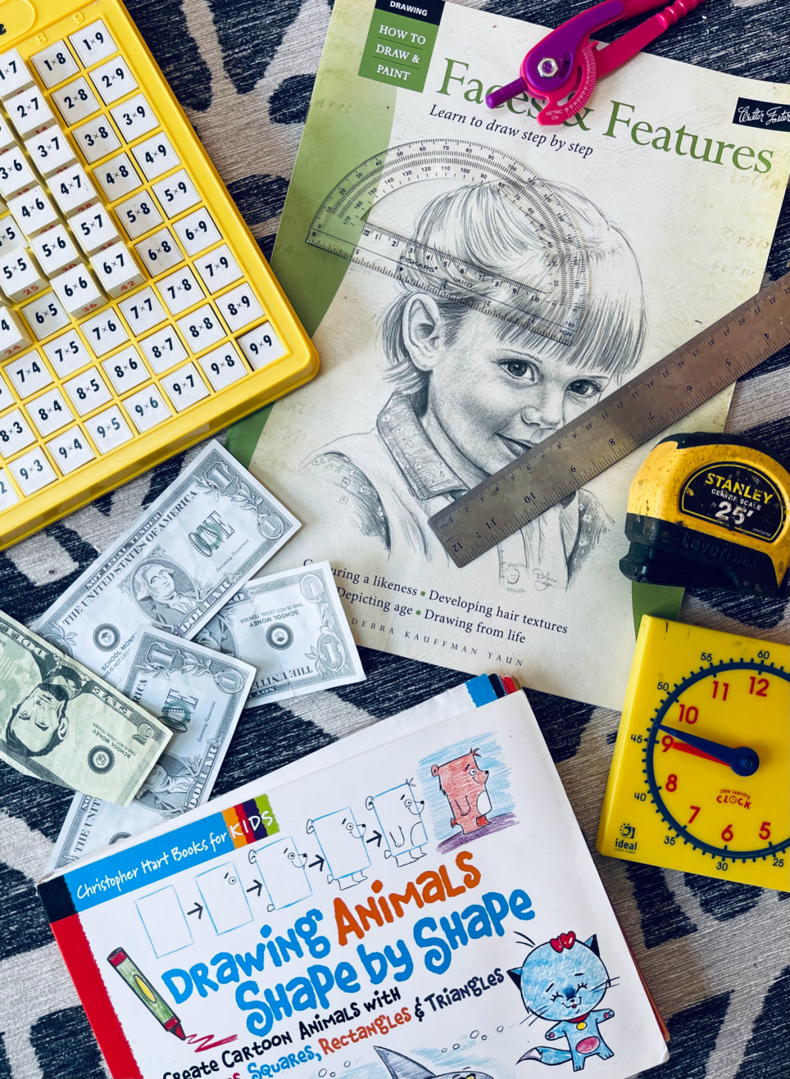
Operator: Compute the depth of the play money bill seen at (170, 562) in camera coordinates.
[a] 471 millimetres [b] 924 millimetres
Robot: [a]
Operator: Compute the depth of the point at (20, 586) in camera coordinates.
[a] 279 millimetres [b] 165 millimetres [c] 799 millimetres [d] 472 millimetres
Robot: [d]
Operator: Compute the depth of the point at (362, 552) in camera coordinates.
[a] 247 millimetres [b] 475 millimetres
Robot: [b]
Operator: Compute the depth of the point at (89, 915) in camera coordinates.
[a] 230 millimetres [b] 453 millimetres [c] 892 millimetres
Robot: [b]
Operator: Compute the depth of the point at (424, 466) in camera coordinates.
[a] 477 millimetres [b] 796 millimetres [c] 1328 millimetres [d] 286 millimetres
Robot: [a]
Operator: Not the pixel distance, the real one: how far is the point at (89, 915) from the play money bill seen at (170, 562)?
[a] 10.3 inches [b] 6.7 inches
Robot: [b]
